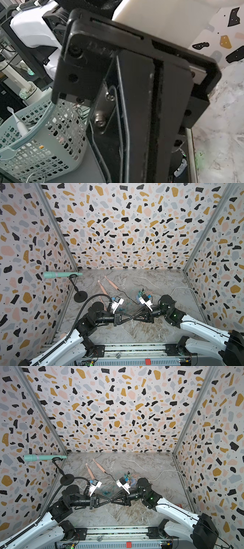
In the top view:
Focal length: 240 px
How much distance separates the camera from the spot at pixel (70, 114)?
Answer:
Roughly 70.0 cm
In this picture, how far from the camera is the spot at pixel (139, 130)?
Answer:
Roughly 11.1 cm
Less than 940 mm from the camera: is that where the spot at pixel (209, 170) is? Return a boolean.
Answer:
True
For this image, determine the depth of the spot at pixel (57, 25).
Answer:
Roughly 27.4 cm
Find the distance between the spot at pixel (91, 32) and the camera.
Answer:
Roughly 12.7 cm
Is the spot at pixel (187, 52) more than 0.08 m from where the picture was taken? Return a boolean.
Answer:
True
